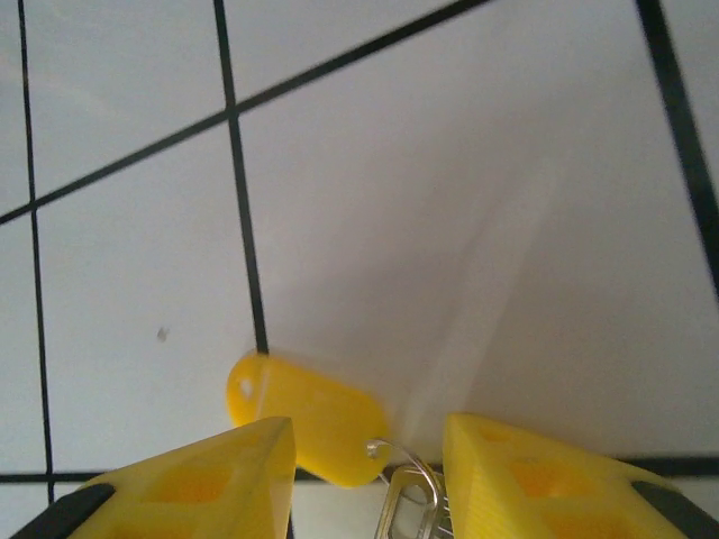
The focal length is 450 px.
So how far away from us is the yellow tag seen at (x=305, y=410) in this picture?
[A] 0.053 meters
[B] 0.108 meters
B
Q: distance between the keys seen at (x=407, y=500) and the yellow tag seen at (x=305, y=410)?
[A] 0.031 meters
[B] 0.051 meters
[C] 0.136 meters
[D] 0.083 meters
A
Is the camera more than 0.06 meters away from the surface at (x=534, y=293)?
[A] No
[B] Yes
B
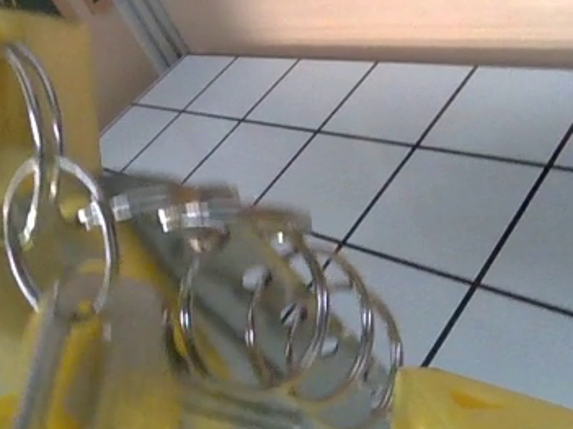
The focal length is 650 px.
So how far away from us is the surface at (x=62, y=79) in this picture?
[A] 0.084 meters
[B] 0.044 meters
A
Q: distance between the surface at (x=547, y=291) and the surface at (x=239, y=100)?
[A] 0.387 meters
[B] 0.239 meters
A
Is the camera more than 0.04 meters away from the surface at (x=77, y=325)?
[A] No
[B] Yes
B
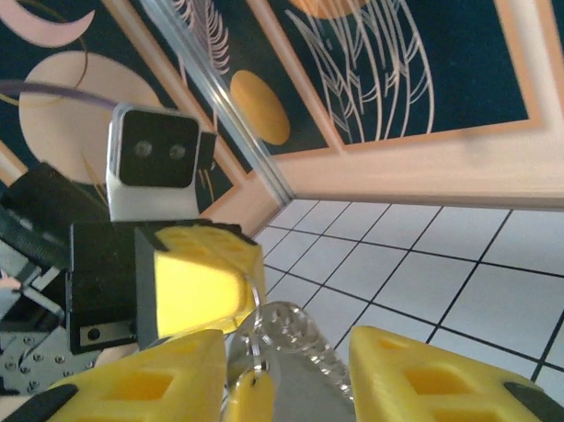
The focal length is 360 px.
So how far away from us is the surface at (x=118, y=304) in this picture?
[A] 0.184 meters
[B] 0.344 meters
A
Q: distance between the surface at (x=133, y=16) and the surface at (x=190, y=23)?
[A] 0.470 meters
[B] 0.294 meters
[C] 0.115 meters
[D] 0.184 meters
C
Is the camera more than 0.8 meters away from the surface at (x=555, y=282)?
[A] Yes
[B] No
B
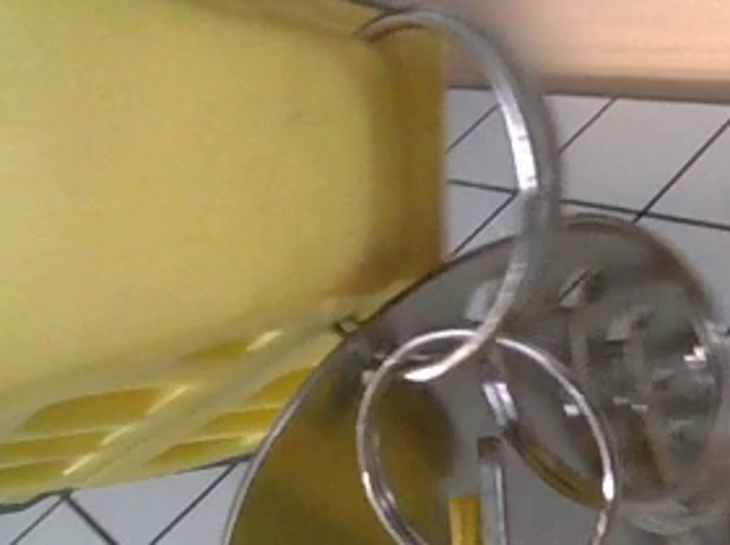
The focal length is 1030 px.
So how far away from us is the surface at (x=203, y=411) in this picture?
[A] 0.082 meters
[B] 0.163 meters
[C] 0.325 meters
A
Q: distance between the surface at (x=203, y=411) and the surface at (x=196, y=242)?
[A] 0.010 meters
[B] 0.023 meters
B
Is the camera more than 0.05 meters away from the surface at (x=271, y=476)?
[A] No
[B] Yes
B
